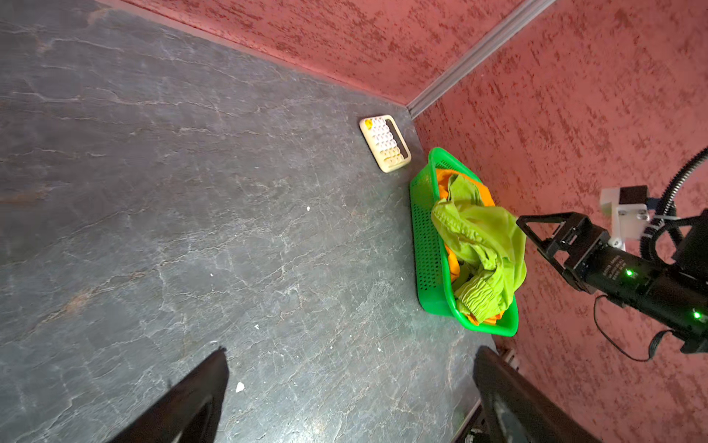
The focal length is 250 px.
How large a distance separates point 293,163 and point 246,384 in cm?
30.2

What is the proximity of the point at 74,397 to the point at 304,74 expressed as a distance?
540mm

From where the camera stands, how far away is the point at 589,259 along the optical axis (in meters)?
0.333

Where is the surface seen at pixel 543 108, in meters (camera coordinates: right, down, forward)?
(0.456, -0.246, 0.588)

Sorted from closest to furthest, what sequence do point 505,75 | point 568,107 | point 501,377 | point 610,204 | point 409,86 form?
1. point 501,377
2. point 610,204
3. point 568,107
4. point 505,75
5. point 409,86

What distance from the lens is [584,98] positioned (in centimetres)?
53.7

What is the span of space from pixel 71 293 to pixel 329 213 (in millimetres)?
312

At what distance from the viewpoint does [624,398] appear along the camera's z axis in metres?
0.531

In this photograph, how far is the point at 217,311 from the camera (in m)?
0.286

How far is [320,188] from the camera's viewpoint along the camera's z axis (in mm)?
446

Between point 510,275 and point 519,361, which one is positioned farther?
point 519,361

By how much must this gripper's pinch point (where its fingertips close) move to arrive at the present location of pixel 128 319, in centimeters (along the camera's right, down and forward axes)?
(-21.4, 3.8, 14.4)

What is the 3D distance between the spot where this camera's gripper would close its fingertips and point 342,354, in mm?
304

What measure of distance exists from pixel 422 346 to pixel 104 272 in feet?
1.566

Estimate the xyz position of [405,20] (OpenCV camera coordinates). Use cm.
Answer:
(11.2, -38.7, 51.6)

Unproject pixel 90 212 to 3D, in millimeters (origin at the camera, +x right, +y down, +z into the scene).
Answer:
(-260, -7, 246)

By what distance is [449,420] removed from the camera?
1.499ft

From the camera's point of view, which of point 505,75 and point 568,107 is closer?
point 568,107

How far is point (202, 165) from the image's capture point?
330 millimetres

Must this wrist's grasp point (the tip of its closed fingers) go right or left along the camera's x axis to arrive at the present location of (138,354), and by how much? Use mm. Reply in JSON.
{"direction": "left", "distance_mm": 201}

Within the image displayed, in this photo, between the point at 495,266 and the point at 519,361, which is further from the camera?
the point at 519,361

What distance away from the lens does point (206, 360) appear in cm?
8.5

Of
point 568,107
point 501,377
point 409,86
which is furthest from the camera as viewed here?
point 409,86

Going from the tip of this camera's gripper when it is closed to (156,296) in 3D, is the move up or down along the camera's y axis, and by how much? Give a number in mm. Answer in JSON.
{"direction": "down", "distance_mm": 23}

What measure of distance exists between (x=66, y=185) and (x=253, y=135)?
0.709 feet

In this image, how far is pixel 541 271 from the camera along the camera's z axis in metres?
0.619

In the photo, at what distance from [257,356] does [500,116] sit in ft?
2.428
